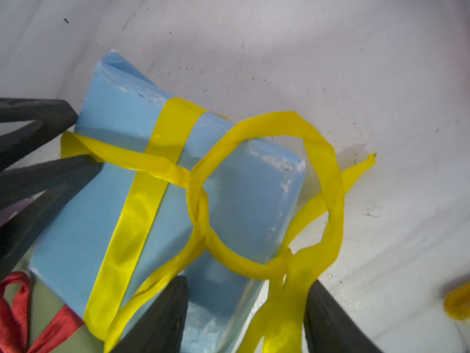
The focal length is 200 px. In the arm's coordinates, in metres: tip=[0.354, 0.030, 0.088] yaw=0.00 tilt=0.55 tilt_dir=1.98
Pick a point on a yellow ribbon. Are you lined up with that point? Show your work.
Yellow ribbon: at (285, 341)
Spot straight below the gripper: (242, 285)
Error right in the picture: about 0.020 m
Error up in the picture: about -0.013 m
Picture right, in the arm's axes = (cos(yaw), sin(yaw)) = (cos(0.00), sin(0.00)) = (1.000, 0.000)
Picture up, in the arm's axes = (-sin(yaw), cos(yaw)) = (0.000, 1.000)
Move = error right * picture right + error up * picture up = 0.020 * (1.000, 0.000) + (-0.013) * (0.000, 1.000) = (0.020, -0.013) m
Goal = tip + move = (0.354, 0.030) + (0.020, -0.013) = (0.374, 0.017) m
Length of the move = sqrt(0.020^2 + (-0.013)^2) = 0.024 m
Lined up (within 0.02 m)? 0.024 >= 0.02, so no
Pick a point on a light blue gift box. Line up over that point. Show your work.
Light blue gift box: at (251, 188)
Spot straight below the gripper: (242, 285)
Error right in the picture: about 0.006 m
Error up in the picture: about 0.044 m
Picture right, in the arm's axes = (cos(yaw), sin(yaw)) = (cos(0.00), sin(0.00)) = (1.000, 0.000)
Picture up, in the arm's axes = (-sin(yaw), cos(yaw)) = (0.000, 1.000)
Move = error right * picture right + error up * picture up = 0.006 * (1.000, 0.000) + 0.044 * (0.000, 1.000) = (0.006, 0.044) m
Goal = tip + move = (0.354, 0.030) + (0.006, 0.044) = (0.360, 0.074) m
Length of the move = sqrt(0.006^2 + 0.044^2) = 0.044 m
Lined up before the move (within 0.02 m)? 0.044 >= 0.02, so no
